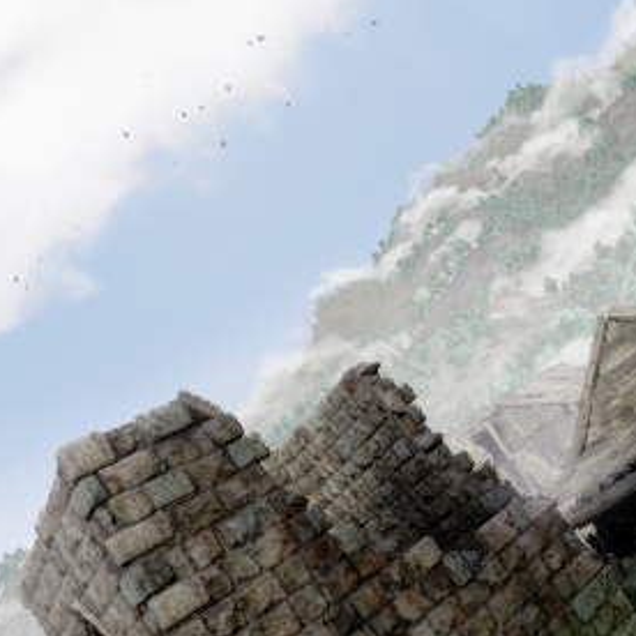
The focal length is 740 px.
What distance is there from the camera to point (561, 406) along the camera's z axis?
4524cm

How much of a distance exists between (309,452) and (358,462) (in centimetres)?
158

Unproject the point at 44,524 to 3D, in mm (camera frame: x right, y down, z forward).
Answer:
(-3612, 2897, 10840)

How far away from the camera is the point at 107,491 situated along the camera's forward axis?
29.6 ft

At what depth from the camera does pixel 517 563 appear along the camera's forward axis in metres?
10.5

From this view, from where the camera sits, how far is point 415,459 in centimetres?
1319

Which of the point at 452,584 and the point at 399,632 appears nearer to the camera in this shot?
the point at 399,632

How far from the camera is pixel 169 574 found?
871 centimetres

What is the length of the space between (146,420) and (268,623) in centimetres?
290

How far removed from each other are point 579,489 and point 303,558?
1259cm

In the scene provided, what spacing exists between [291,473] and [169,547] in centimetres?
749

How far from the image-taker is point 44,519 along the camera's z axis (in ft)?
35.3

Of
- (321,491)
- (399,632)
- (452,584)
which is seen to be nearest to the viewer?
(399,632)

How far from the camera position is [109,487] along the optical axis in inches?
358

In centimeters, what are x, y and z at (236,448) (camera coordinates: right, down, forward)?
(-99, 175, 990)

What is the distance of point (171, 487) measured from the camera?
931 centimetres

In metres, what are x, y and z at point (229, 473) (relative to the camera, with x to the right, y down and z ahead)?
(-1.06, 2.04, 9.72)

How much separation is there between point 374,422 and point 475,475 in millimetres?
2277

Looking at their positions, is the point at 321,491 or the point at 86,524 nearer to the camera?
the point at 86,524

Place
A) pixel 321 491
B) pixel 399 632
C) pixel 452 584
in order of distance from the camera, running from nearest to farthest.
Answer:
pixel 399 632 → pixel 452 584 → pixel 321 491

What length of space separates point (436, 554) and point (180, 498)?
11.6ft

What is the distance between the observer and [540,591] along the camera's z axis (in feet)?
34.0

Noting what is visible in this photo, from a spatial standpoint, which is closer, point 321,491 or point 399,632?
point 399,632
